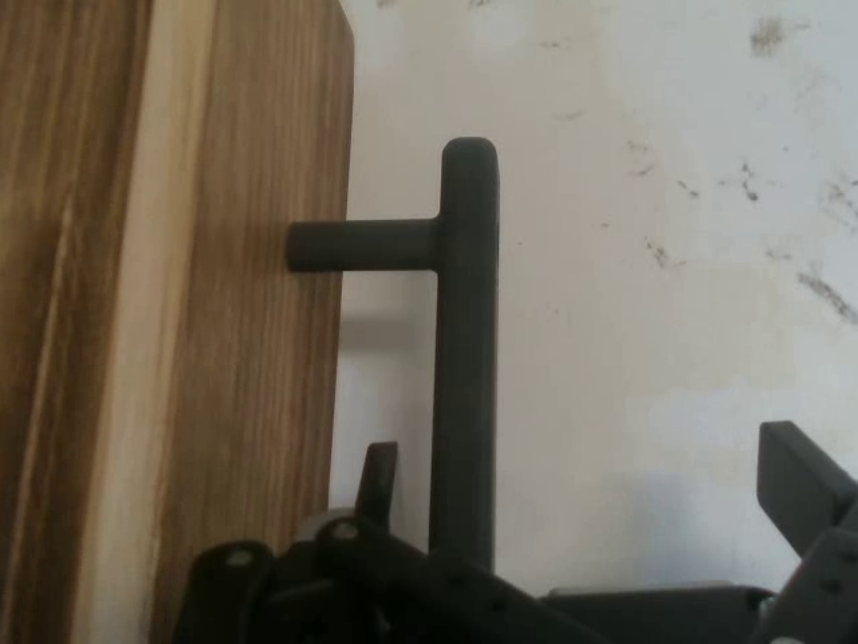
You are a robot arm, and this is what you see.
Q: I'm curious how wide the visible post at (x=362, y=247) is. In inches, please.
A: 0.5 inches
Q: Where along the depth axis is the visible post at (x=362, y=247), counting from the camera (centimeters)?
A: 20.9 centimeters
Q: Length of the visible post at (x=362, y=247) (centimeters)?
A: 4.0 centimeters
